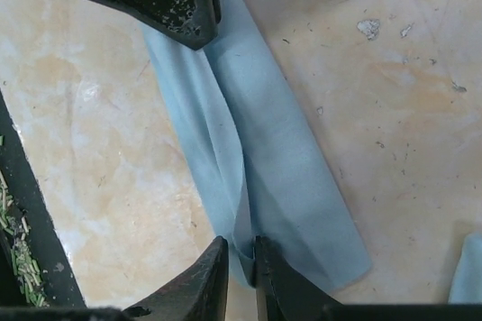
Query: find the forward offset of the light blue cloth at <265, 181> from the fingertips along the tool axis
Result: 0.7 in
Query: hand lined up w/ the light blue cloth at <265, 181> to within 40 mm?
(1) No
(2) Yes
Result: (2) Yes
